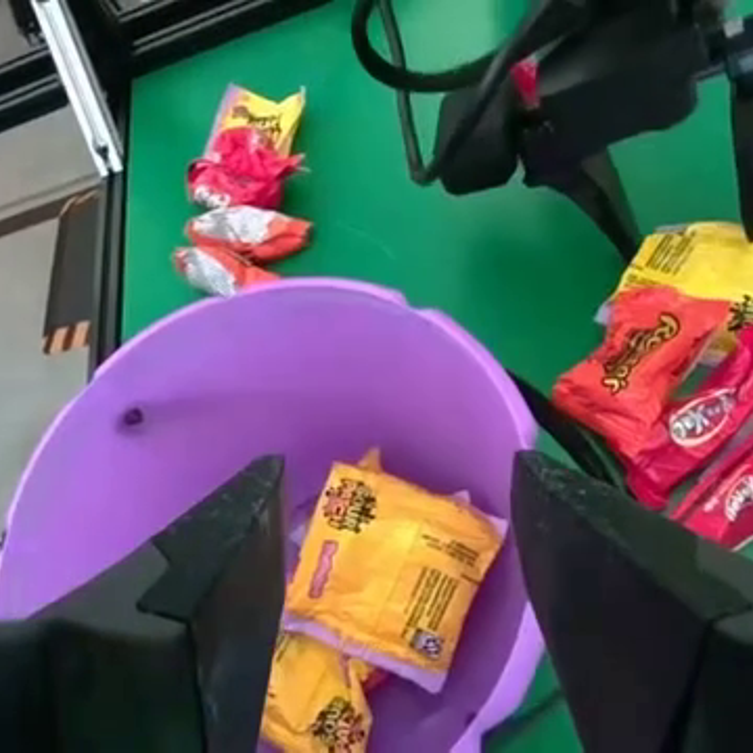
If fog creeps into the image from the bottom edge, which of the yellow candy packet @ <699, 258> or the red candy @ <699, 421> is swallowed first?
the red candy
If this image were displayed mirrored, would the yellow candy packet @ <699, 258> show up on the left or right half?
left
